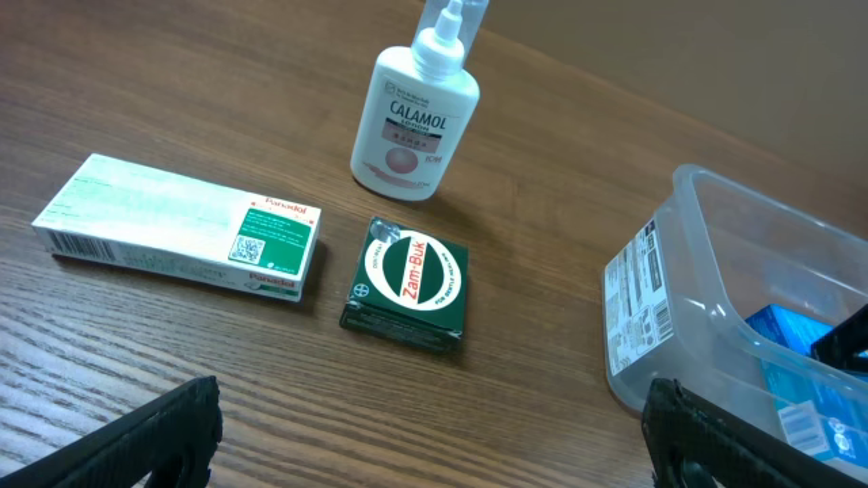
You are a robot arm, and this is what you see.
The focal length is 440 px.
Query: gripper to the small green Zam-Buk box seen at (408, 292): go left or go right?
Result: left
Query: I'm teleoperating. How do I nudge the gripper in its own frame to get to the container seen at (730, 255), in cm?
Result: right by 20.9; down by 7.0; forward by 20.3
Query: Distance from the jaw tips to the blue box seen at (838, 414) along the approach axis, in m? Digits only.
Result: 0.122
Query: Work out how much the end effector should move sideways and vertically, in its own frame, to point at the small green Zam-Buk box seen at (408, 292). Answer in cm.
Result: left by 1.3; down by 5.2
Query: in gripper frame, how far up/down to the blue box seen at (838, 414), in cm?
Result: down by 13.6
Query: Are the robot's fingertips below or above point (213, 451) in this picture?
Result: above
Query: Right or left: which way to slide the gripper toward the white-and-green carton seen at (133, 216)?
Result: left
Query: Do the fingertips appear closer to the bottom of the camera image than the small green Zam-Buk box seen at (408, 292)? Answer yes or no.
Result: yes
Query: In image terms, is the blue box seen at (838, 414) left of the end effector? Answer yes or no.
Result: no
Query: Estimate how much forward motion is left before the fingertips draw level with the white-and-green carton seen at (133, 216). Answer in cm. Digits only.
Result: 12.1
